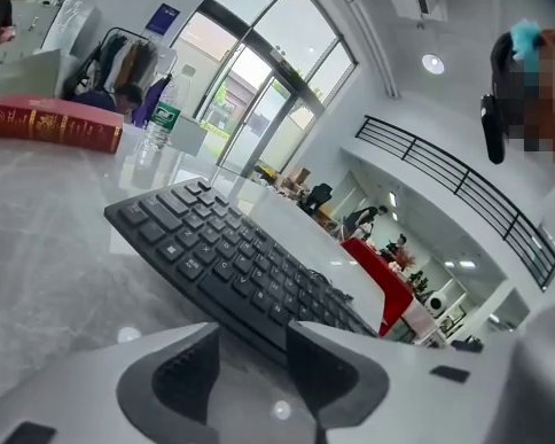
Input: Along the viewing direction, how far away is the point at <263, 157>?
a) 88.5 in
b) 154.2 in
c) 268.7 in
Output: b
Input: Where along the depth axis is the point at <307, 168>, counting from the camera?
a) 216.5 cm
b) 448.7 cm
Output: b
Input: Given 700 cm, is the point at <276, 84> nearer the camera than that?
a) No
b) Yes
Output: b
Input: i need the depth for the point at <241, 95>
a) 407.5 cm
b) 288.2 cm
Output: b
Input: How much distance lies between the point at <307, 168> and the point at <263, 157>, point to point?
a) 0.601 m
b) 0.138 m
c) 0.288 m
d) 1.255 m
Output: d
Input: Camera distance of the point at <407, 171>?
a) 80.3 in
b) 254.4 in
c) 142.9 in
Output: c
